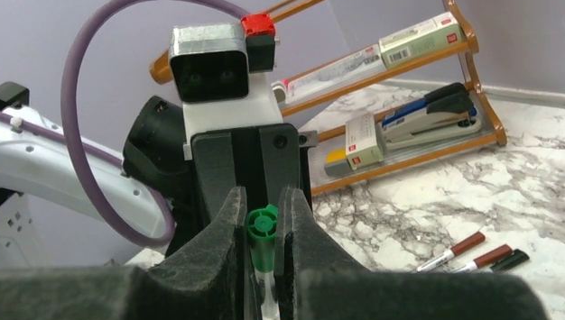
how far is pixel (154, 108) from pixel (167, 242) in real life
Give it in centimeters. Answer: about 11.3 cm
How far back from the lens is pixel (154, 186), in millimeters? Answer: about 313 mm
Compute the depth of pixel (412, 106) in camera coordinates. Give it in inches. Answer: about 25.6 in
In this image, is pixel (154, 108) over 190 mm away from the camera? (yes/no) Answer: yes
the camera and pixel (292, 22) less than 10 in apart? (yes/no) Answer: no
